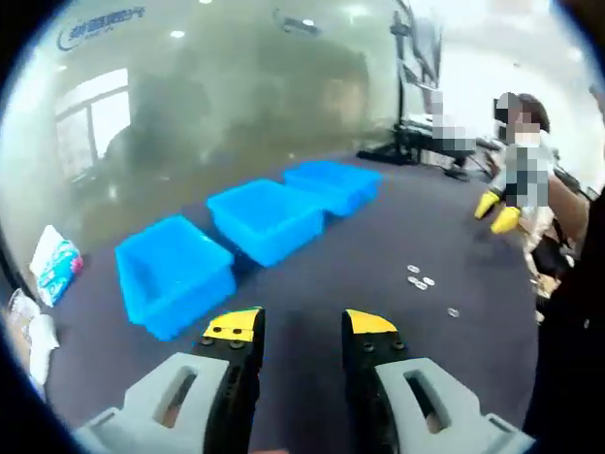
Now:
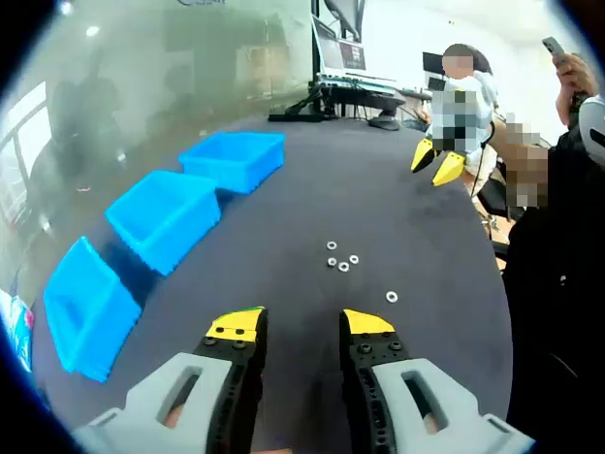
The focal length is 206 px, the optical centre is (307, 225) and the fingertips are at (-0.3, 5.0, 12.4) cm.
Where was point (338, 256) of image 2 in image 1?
[417, 277]
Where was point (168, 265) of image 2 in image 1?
[272, 259]
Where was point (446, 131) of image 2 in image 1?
[508, 187]
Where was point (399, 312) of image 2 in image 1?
[450, 332]
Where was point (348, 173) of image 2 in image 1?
[426, 215]
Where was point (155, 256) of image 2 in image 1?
[263, 250]
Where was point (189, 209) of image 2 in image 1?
[301, 219]
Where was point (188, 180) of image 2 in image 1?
[297, 195]
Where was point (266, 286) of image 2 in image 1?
[358, 291]
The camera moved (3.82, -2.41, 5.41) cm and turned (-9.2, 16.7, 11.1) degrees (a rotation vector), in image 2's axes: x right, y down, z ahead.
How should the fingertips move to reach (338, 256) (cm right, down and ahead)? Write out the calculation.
In image 1: (417, 277)
Lens distortion: too large to triangulate
Depth ≈ 19.8 cm
Right of the camera = (x - centre x) · depth / focal length = (338 - 307) · 19.8 / 206 = 3.0 cm
Down from the camera = (y - centre y) · depth / focal length = (256 - 225) · 19.8 / 206 = 3.0 cm
Offset = (right, down, depth) - fingertips = (3.0, 3.0, 19.8) - (-0.3, 5.0, 12.4) = (3.3, -2.0, 7.4) cm
Is that point where the fingertips would close? no
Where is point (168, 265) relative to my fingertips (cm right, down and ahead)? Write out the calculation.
In image 1: (272, 259)
Lens distortion: too large to triangulate
Depth ≈ 17.8 cm
Right of the camera ≈ -14.6 cm
Down from the camera ≈ 4.2 cm
Offset = (right, down, depth) - fingertips = (-14.6, 4.2, 17.8) - (-0.3, 5.0, 12.4) = (-14.3, -0.8, 5.4) cm
Is that point where the fingertips would close? no
